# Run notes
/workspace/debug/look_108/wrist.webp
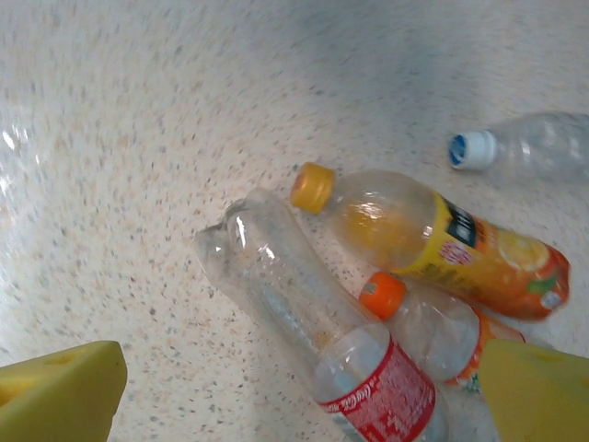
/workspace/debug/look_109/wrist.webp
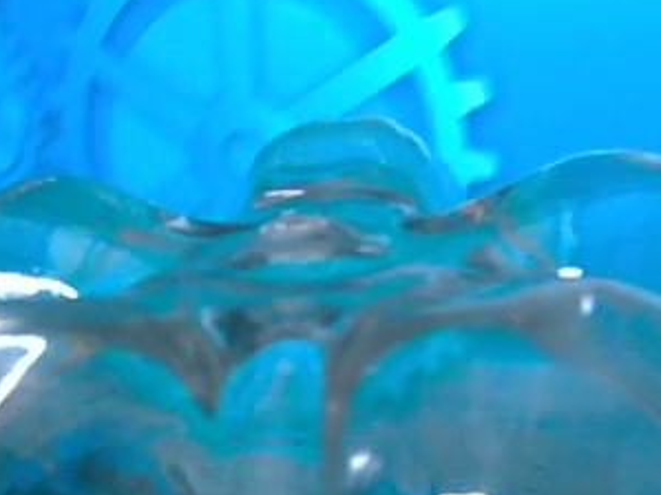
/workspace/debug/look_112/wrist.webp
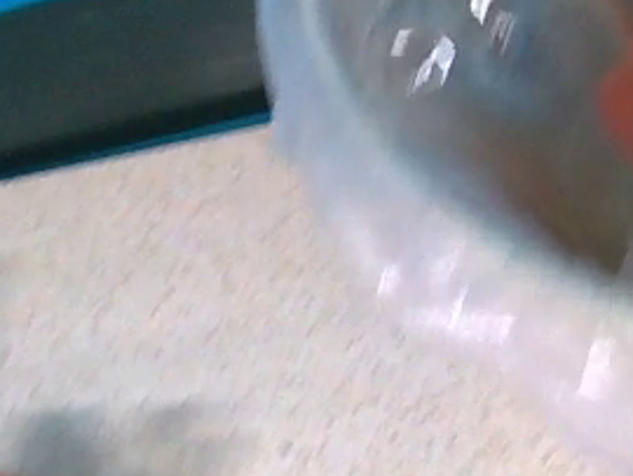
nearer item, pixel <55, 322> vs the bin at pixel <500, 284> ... The bin at pixel <500, 284>.
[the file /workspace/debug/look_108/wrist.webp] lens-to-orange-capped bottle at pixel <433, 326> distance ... 231 millimetres.
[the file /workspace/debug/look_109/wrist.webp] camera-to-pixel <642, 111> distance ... 409 millimetres.
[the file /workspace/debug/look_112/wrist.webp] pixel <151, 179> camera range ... 628 millimetres.
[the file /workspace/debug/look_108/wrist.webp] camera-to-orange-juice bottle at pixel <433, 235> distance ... 216 millimetres.
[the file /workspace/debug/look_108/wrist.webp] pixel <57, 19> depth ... 225 millimetres.
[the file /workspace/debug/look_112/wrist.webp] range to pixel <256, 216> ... 580 millimetres.
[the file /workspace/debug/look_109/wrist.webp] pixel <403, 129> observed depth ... 459 millimetres.
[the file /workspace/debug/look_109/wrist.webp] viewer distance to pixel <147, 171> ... 533 millimetres.
